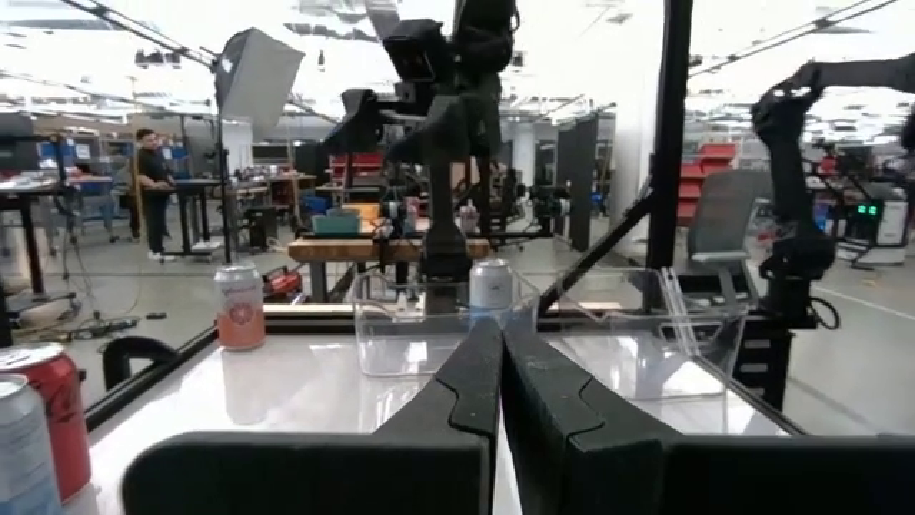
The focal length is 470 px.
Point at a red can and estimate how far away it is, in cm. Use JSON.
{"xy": [39, 359], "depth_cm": 35.4}
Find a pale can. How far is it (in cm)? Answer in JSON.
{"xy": [491, 272], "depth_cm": 64.5}
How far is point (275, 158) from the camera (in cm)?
485.4
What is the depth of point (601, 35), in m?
4.473
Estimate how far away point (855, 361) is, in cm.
280.6
